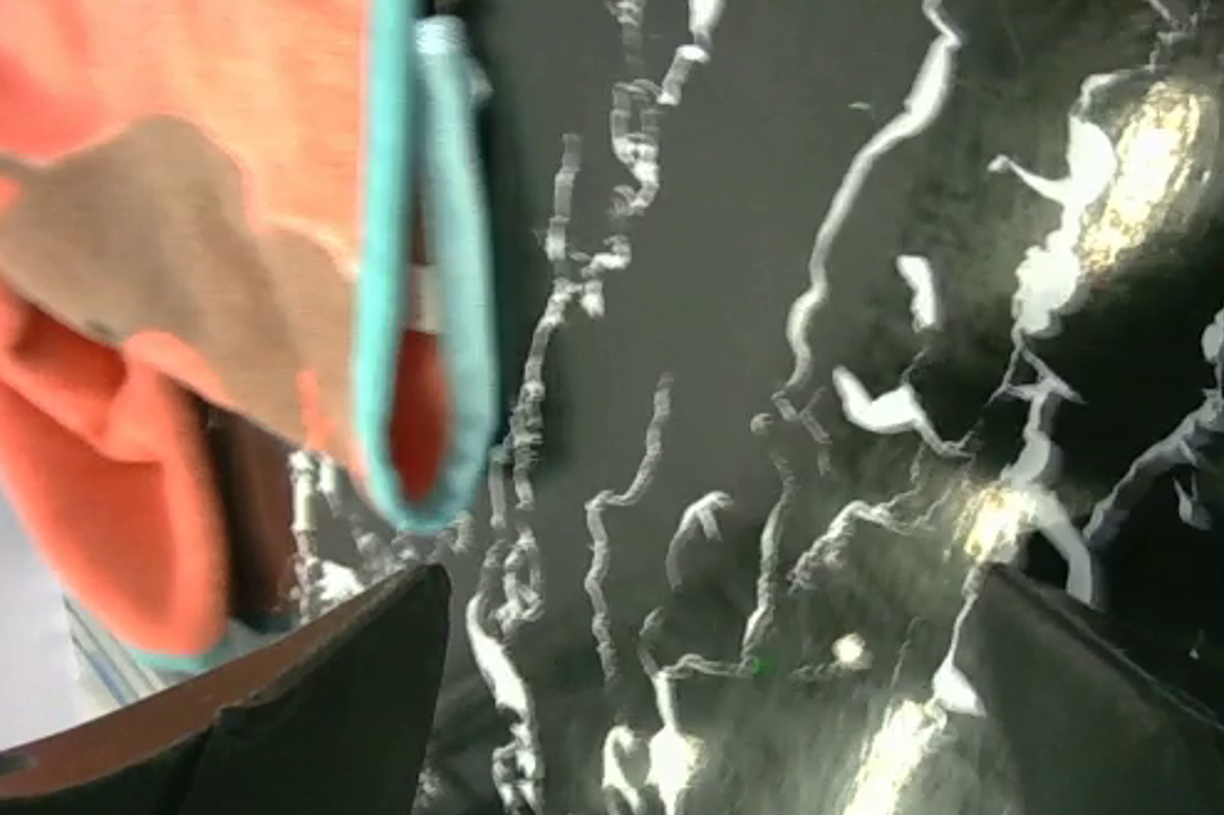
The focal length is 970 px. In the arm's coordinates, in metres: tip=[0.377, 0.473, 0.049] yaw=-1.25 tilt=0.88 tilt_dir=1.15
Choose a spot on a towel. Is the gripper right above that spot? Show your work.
Towel: pixel (199, 117)
Spot straight below the gripper: (830, 528)
Gap right in the picture ≈ -0.200 m
Gap up in the picture ≈ 0.072 m
Picture right, in the arm's axes = (cos(yaw), sin(yaw)) = (cos(-1.25), sin(-1.25)) = (0.315, -0.949)
Picture up, in the arm's axes = (-sin(yaw), cos(yaw)) = (0.949, 0.315)
Move = gap right · picture right + gap up · picture up = -0.200 · (0.315, -0.949) + 0.072 · (0.949, 0.315) = (0.005, 0.212) m
Target = tip + move = (0.377, 0.473) + (0.005, 0.212) = (0.382, 0.685) m
Length of the move = √(0.005² + 0.212²) = 0.212 m
Lined up (within 0.02 m)? 0.212 ≥ 0.02, so no
